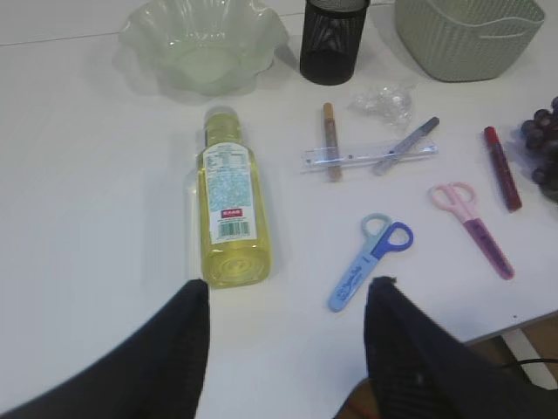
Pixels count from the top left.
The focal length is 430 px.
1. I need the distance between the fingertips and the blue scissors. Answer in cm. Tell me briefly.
approx 31.5 cm
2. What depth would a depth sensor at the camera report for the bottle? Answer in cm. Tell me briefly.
I'd say 36.0 cm.
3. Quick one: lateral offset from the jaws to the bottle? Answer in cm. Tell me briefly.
Looks like 4.3 cm to the left.
